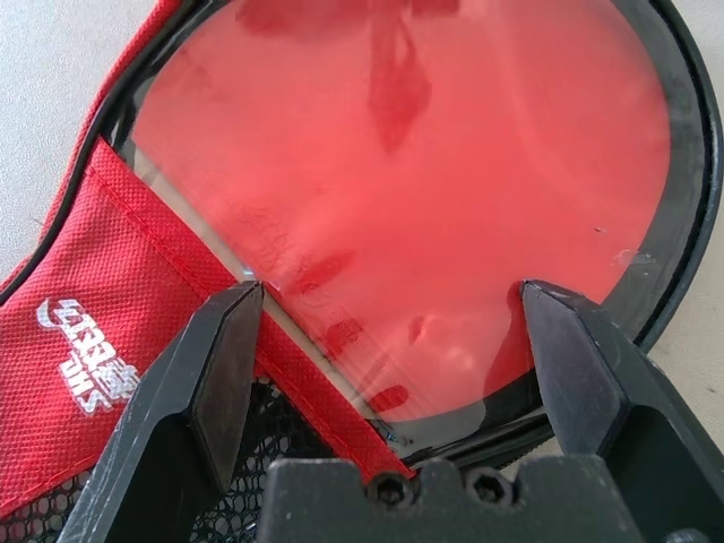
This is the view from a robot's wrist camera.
Roughly how far is the spot at (213,487) from the spot at (132,520) in the actual scene?
2.2 centimeters

Camera distance of the spot at (279,244)?
(A) 6.2 centimeters (B) 12.8 centimeters
B

If I'm looking through this camera, how far away is the spot at (213,487)?
(A) 5.5 centimeters (B) 8.3 centimeters
B

Distance from the spot at (491,283) to the spot at (35,401)?
(A) 22.0 centimeters (B) 40.0 centimeters (C) 12.1 centimeters
C

Estimate the real-world distance between the spot at (480,102) and the spot at (350,22).
(A) 5.0 centimeters (B) 10.8 centimeters (C) 23.4 centimeters
A

Of the spot at (132,520) and the spot at (350,22), which is a longer way from the camera?
(A) the spot at (350,22) (B) the spot at (132,520)
A

Compare the depth of the spot at (35,401) and the spot at (480,102). Which is farther?
(A) the spot at (35,401) (B) the spot at (480,102)
B

